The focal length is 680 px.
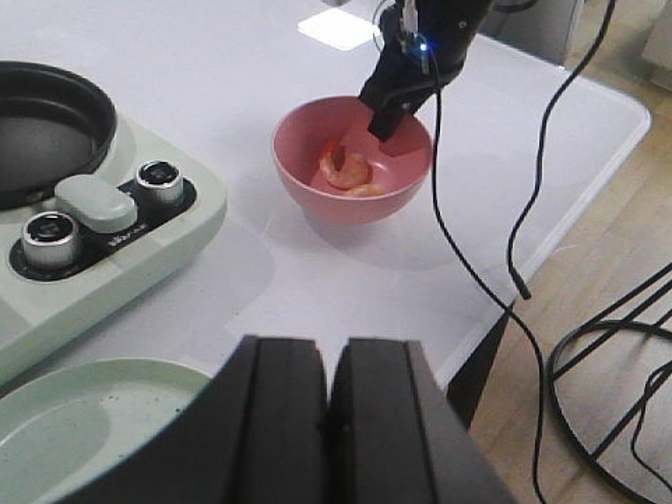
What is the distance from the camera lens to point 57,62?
70.5 cm

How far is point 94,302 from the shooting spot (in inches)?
16.63

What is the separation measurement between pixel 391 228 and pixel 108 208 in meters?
0.254

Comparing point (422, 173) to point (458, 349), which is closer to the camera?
point (458, 349)

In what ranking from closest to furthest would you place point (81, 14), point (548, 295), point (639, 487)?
1. point (81, 14)
2. point (639, 487)
3. point (548, 295)

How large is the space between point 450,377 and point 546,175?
28.2 cm

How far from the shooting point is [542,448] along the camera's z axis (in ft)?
4.431

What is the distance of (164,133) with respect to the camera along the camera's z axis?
639 mm

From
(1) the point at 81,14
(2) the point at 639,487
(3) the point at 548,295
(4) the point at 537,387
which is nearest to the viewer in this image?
(1) the point at 81,14

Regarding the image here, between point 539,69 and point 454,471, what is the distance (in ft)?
2.708

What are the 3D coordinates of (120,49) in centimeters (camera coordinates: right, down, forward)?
(-23.4, -22.0, 74.0)

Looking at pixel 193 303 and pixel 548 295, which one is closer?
pixel 193 303

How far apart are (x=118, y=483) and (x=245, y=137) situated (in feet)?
1.965

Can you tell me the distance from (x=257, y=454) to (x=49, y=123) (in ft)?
1.708

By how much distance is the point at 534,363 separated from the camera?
1501mm

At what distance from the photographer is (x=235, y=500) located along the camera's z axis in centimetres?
7.4

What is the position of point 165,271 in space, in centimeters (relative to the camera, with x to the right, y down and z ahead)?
(-11.7, 1.3, 46.9)

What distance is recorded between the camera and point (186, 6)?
0.834 m

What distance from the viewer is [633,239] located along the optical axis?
6.067 feet

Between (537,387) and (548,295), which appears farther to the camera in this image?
(548,295)

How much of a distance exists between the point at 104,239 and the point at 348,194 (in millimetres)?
225

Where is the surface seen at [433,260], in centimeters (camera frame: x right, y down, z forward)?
(8.0, 0.7, 56.3)

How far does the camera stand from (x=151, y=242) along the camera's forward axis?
17.75 inches
